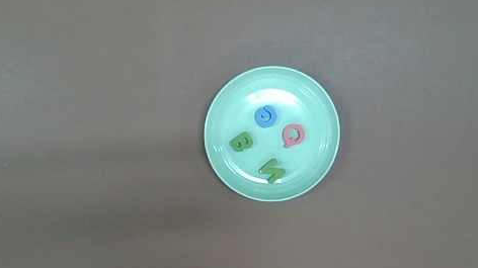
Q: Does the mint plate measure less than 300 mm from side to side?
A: Yes
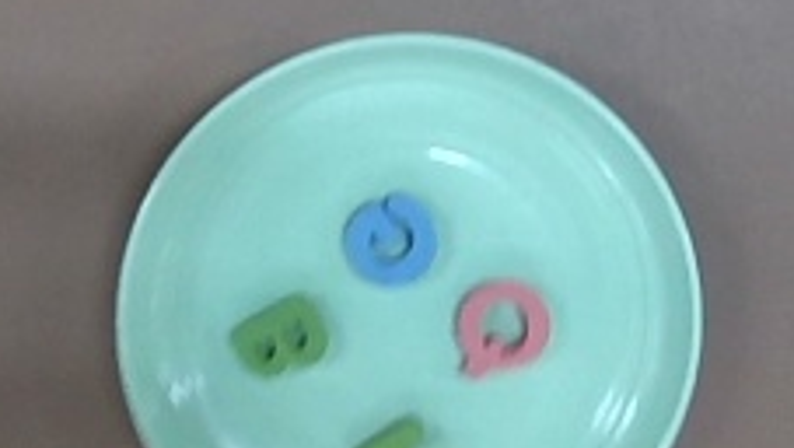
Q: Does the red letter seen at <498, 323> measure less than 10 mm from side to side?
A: No
